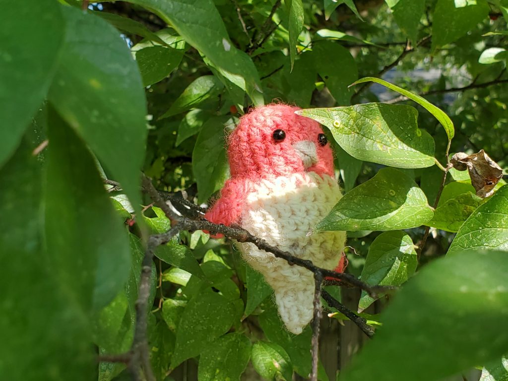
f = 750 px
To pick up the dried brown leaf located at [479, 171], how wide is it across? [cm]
1.2 cm

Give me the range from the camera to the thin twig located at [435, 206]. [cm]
29.3 cm

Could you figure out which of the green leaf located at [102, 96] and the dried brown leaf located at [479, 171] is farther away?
The dried brown leaf

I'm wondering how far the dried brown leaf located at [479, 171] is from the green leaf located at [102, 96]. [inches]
6.1 in

